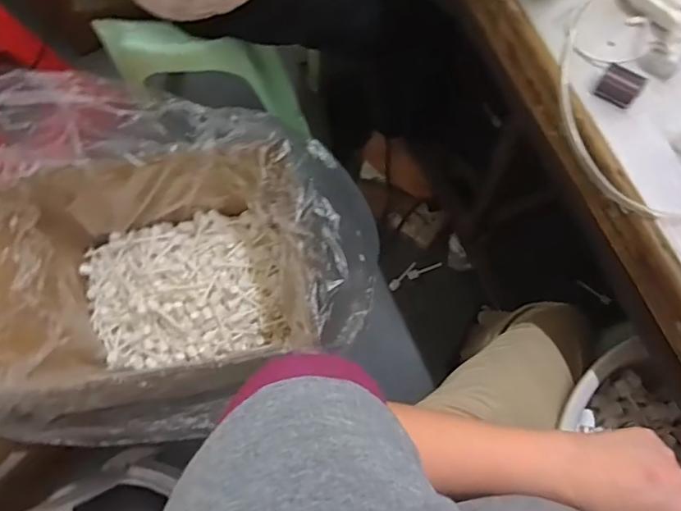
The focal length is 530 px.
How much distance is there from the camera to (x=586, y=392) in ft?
1.883

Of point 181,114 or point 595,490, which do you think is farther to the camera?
point 181,114

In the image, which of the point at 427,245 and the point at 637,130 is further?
the point at 427,245

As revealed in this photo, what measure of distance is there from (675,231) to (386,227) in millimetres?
764

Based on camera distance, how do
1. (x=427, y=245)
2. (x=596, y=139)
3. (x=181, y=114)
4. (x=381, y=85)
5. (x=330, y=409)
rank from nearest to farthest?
(x=330, y=409) → (x=596, y=139) → (x=181, y=114) → (x=381, y=85) → (x=427, y=245)

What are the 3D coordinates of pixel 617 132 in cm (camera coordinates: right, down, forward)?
(26.5, -11.7, 48.2)

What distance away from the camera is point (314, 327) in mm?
708

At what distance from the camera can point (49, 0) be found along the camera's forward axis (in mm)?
1239

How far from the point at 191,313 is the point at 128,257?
0.161 m

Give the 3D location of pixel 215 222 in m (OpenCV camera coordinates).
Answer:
(-0.229, -0.061, 1.041)

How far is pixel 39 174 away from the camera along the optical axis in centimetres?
80.3

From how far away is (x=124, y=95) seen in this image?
0.844 meters

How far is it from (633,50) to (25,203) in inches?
32.84

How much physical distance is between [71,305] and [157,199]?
22.7 centimetres

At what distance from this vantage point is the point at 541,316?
68.8cm

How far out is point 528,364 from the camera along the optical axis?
59.9cm

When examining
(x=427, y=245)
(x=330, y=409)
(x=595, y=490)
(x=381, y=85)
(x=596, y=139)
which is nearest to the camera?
(x=330, y=409)

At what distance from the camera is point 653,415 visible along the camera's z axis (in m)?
0.625

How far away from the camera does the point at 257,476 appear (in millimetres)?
190

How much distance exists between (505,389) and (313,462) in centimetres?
42.5

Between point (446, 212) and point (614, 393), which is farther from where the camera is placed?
point (446, 212)

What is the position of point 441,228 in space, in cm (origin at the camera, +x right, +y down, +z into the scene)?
(22.4, -5.8, 114.7)

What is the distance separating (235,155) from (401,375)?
0.540m
